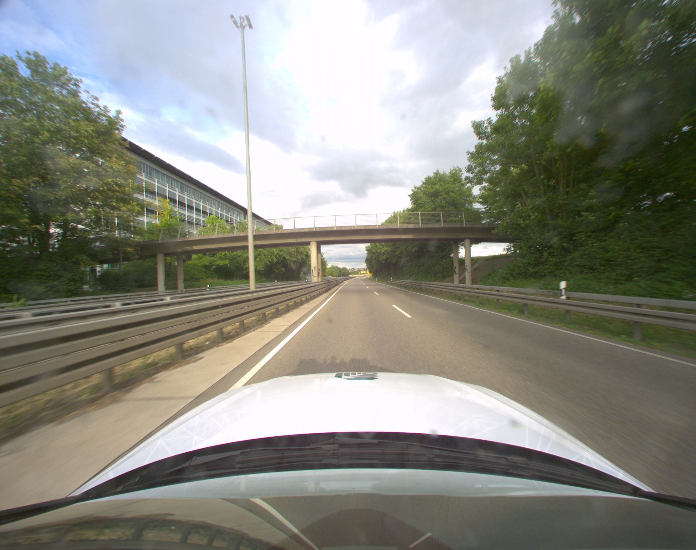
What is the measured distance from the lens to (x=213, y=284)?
35.3 meters

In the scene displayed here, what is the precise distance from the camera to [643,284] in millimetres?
9345

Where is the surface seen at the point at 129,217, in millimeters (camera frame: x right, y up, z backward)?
(-15048, 3738, -17551)

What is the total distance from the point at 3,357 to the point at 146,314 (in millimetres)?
1549

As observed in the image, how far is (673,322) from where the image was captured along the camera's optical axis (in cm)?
526

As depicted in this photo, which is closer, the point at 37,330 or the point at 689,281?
the point at 37,330

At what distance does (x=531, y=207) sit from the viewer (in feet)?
48.8

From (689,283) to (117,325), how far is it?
15.0 metres

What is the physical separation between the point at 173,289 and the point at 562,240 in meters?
36.1

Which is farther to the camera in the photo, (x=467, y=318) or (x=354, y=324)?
(x=467, y=318)

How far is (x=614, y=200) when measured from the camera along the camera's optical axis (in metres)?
11.0

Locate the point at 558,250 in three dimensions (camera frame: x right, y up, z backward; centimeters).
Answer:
(1105, 122, -1397)

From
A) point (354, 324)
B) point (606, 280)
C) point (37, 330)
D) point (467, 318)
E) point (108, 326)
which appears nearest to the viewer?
point (37, 330)

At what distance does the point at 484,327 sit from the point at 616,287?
7363 mm

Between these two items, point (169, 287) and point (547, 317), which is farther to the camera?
point (169, 287)

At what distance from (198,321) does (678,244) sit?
1465cm

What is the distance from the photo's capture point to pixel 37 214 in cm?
1553

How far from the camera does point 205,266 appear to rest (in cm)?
4499

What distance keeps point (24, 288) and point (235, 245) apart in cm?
1290

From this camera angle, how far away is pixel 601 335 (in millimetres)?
6301

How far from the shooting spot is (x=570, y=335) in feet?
20.3

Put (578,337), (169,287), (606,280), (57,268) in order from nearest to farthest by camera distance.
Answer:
(578,337) → (606,280) → (57,268) → (169,287)

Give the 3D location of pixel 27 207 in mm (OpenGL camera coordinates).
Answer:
(-22604, 4500, -18114)
